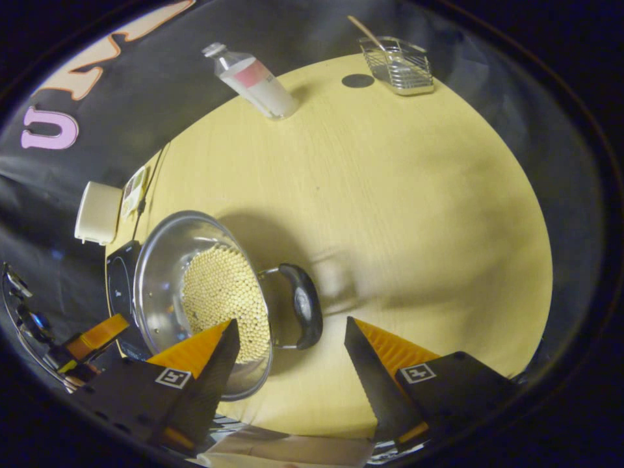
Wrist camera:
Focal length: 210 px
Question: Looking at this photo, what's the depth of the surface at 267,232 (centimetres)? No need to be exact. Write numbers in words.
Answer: Twenty-four centimetres

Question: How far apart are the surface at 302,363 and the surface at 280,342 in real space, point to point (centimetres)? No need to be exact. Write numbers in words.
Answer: Four centimetres

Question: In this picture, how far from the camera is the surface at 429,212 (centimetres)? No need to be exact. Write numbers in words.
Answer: Eighteen centimetres

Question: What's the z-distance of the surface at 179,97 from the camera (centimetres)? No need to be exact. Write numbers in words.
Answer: Thirty-two centimetres

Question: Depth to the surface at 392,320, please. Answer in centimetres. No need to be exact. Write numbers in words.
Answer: Eighteen centimetres

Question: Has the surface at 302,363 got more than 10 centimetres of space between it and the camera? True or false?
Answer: True

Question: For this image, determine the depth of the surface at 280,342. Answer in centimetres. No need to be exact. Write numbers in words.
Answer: Twenty-one centimetres

